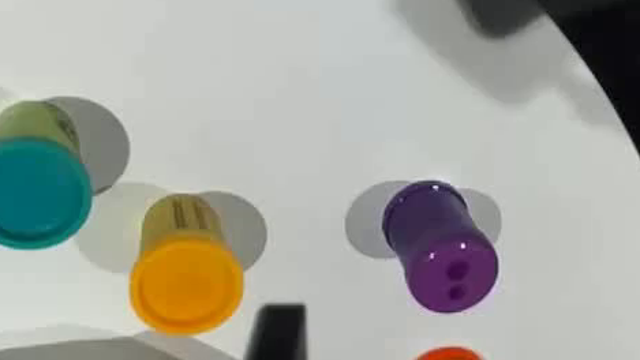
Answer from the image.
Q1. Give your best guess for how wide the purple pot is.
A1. Around 3.9 cm.

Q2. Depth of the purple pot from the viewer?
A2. Around 47.3 cm.

